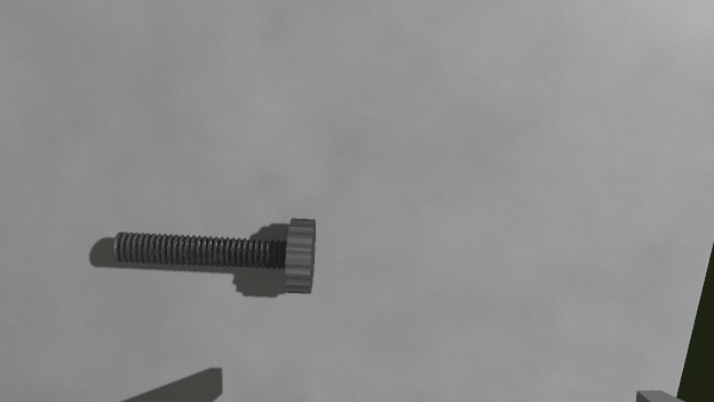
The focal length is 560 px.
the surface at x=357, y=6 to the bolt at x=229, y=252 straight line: 10.5cm
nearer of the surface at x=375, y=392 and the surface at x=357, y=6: the surface at x=357, y=6
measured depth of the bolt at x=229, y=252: 21.4cm
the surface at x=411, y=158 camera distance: 22.5cm
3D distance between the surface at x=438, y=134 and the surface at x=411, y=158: 1.4cm
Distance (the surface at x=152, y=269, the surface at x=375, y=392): 10.9cm
